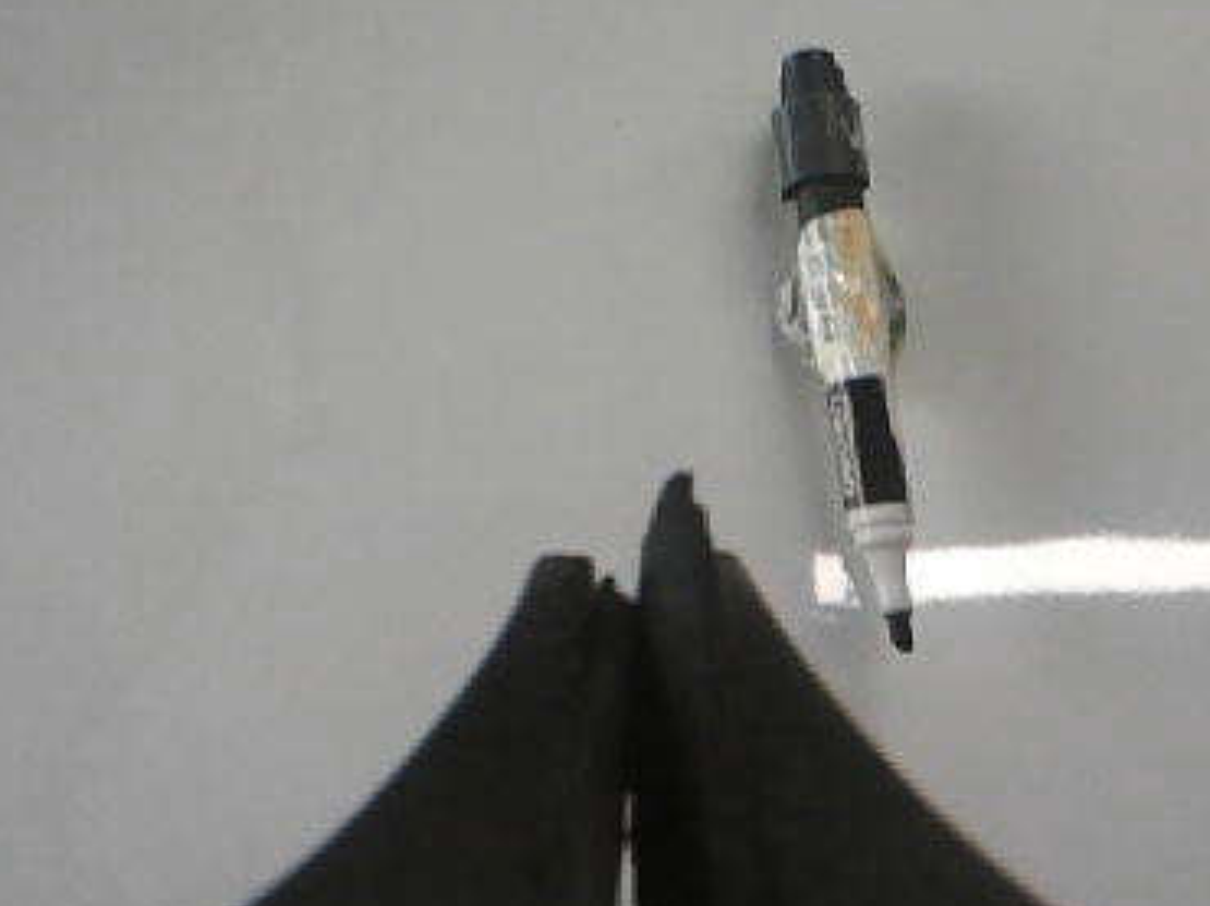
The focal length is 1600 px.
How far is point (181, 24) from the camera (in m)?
0.412
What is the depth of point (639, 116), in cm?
40.0
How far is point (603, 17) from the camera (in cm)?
40.7
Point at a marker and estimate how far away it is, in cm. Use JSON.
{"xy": [842, 302], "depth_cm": 35.6}
